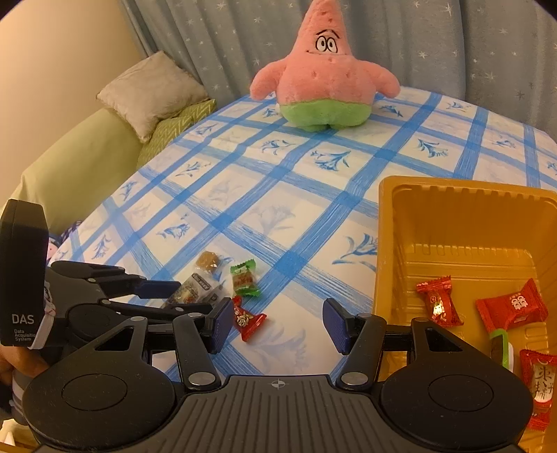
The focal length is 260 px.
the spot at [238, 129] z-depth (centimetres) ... 51.4
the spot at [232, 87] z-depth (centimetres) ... 105.7
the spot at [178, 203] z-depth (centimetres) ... 40.0
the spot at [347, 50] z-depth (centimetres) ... 33.5
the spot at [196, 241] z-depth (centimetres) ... 32.9
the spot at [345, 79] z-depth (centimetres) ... 32.6
